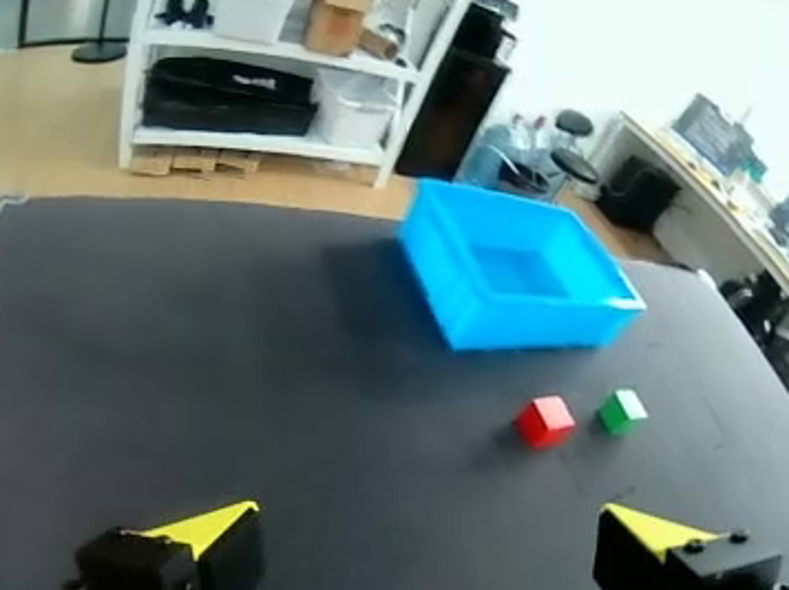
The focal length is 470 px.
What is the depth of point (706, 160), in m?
2.45
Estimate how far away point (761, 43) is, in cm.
218.1
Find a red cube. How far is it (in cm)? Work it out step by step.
Pixel: (544, 423)
Endpoints: (520, 434), (569, 409)
Apparent size = √((569 − 520)² + (434 − 409)²) = 55 px
True size ≈ 4.5 cm
Depth = focal length × true size / apparent size = 470 × 4.5 / 55 = 38.5 cm
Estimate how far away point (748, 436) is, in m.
0.53
